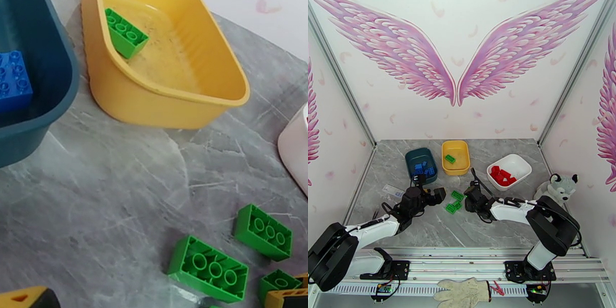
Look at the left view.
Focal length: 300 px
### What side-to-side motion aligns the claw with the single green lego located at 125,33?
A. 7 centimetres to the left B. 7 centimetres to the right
A

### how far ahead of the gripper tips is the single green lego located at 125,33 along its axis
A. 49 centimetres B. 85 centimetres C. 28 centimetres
C

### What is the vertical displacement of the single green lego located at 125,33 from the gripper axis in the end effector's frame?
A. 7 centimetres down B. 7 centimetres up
B

